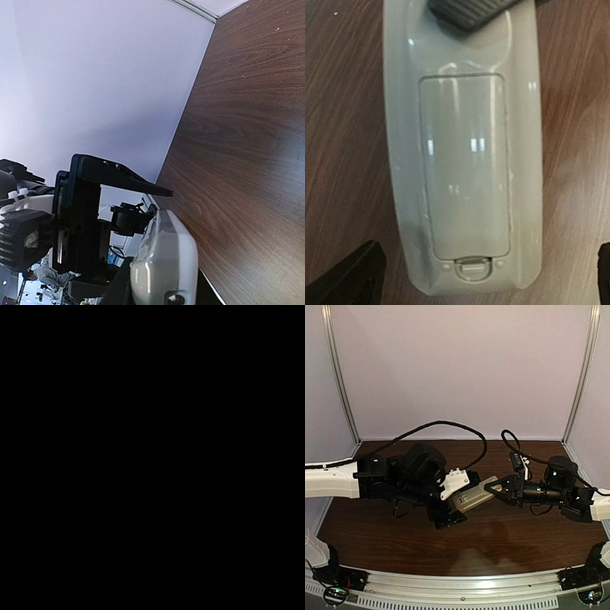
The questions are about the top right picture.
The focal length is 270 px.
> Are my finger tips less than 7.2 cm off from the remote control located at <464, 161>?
Yes.
